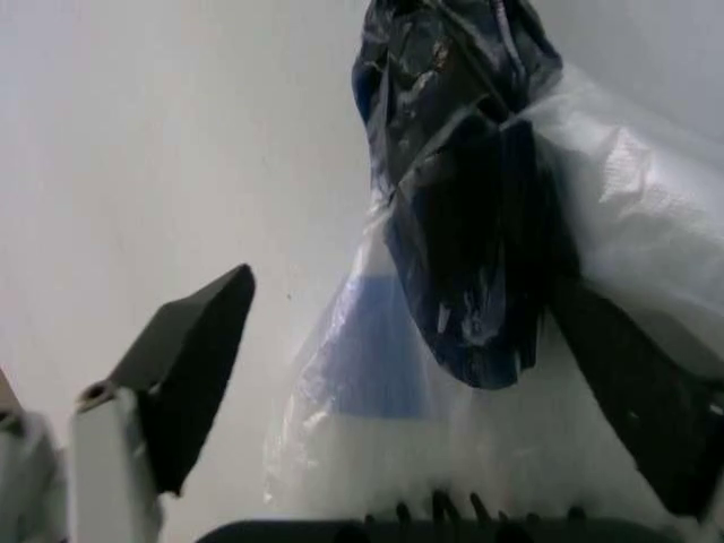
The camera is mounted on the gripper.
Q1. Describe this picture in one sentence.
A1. A close-up wrist-camera view shows dark gripper fingers on either side of a crumpled dark blue or black plastic piece and a translucent white plastic bag with a blue patch, against a pale surface.

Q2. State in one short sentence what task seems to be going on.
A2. The gripper seems to be handling plastic bags or packaging.

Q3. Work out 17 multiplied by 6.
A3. It's 102.

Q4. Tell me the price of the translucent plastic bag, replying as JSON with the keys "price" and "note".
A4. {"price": null, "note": "The price can't be told from the photo."}

Q5. Tell me the distance from the viewpoint to point (588, 112).
A5. 10.3 cm.

Q6. I want to know how far point (57, 102) is from the camera.
A6. 29.1 cm.

